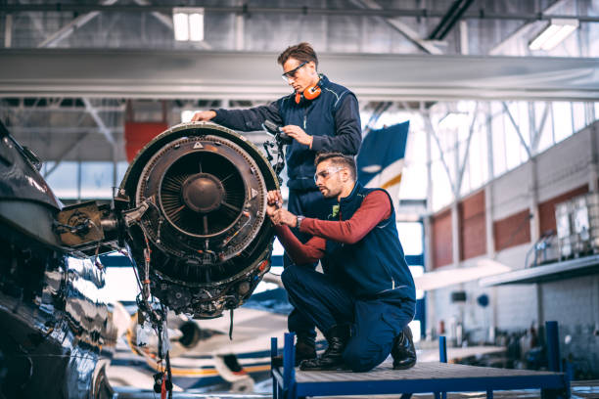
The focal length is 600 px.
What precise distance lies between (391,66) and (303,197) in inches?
258

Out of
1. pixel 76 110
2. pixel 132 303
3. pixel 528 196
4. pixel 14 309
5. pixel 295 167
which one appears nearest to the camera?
pixel 14 309

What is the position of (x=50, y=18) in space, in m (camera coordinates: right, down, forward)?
(-7.73, -5.63, 18.47)

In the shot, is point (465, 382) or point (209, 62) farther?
point (209, 62)

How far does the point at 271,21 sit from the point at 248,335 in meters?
10.6

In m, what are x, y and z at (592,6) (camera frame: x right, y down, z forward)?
(8.13, -5.36, 16.52)

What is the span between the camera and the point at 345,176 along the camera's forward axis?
3309mm

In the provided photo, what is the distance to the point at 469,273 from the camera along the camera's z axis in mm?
14594

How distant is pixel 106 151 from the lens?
84.3 ft

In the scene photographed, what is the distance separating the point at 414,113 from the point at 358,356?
947 inches

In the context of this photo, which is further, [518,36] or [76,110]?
[76,110]

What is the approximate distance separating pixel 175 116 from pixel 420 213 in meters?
12.5

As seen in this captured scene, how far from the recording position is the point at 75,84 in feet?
31.1

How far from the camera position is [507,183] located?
20734 millimetres

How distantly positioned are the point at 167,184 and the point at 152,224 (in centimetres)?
21

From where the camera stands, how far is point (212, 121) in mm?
3703

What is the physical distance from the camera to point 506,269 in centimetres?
1559

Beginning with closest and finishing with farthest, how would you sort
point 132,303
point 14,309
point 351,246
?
point 14,309 < point 351,246 < point 132,303

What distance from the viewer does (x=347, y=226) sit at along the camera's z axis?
3037 mm

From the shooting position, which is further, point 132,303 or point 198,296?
point 132,303

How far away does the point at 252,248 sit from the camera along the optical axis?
3.00 metres

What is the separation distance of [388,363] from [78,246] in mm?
2154

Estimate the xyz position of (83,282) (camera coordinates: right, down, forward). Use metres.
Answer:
(-1.00, 0.38, 2.77)
